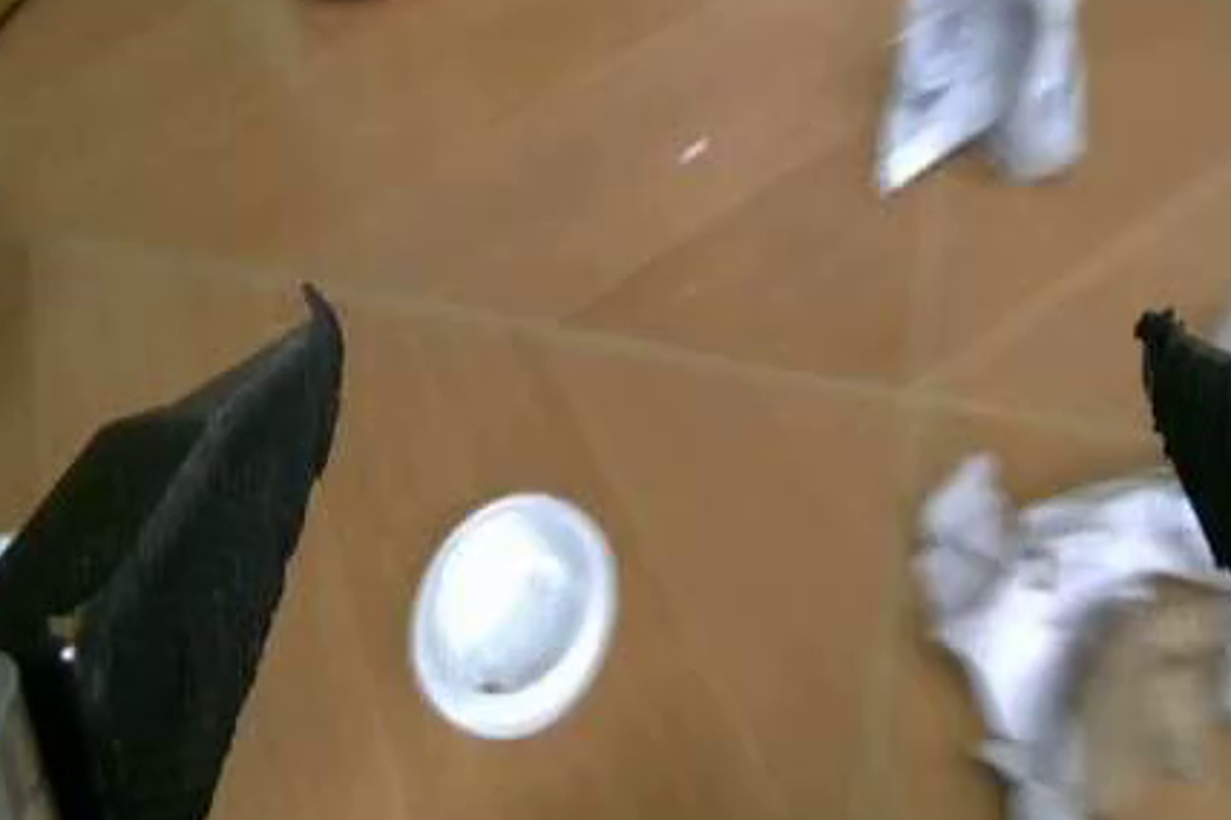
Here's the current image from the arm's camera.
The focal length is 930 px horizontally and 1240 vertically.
Give your best guess for how wide the white disc is.
[A] 4.5 cm
[B] 9.4 cm
[C] 2.1 cm
Answer: [B] 9.4 cm
